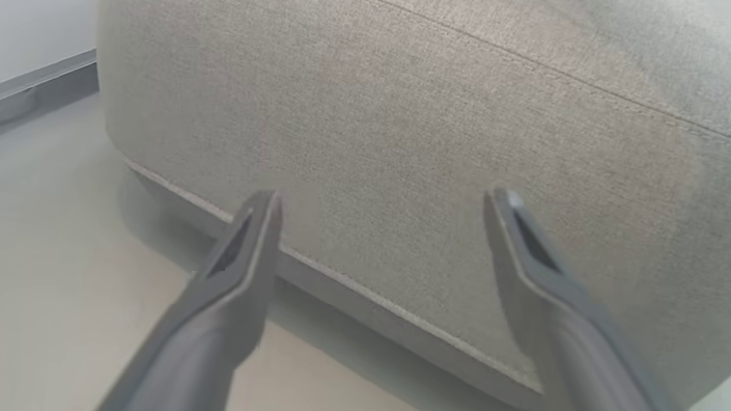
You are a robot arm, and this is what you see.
Q: Need the closer of the point at (157, 64) and the large grey fabric-upholstered seat at (453, 115) to the camera.
A: The large grey fabric-upholstered seat at (453, 115)
Q: Need the closer of the point at (691, 360) and the point at (190, 354) to the camera.
A: The point at (190, 354)
Q: Need the closer of the point at (565, 115) and the point at (480, 293) to the camera.
A: The point at (565, 115)
Q: Please report the distance between the lens and the point at (667, 346). I need it in m.
A: ~0.309 m
Q: Let me know the depth of the point at (350, 132). I need it in m.
A: ~0.330 m
Q: how far the point at (480, 293) from the large grey fabric-upholstered seat at (453, 115)
I need it in m.
A: ~0.127 m
